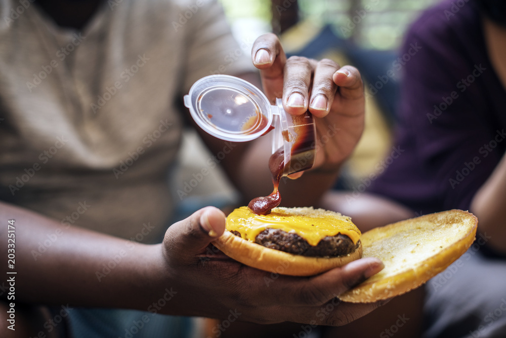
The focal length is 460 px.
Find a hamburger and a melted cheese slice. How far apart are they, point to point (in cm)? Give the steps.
Hamburger: at (346, 245), depth ~ 33.4 cm
Melted cheese slice: at (293, 223), depth ~ 33.0 cm
Difference across the image ~ 4.2 cm
Depth difference = 33.4 - 33.0 = 0.4 cm
Total distance = sqrt(difference across the image**2 + depth difference**2) = sqrt(4.2**2 + 0.4**2) = 4.2 cm
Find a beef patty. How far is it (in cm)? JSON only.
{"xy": [302, 245], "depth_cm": 31.9}
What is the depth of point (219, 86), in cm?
35.4
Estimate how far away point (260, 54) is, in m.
0.348
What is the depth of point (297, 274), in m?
0.314
